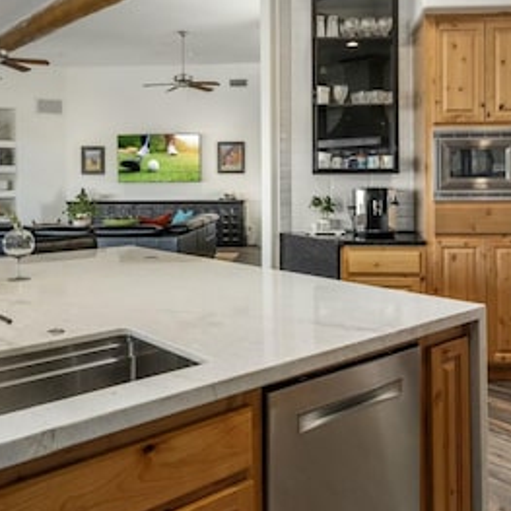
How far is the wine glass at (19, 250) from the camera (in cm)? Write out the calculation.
Edge pixels: (19, 224), (19, 281)
Real span ≈ 20.7 cm
Apparent span = 281 − 224 = 57 px
Focal length ≈ 640 px
Distance from the camera = focal length × real span / apparent span = 640 × 20.7 / 57 = 232.4 cm
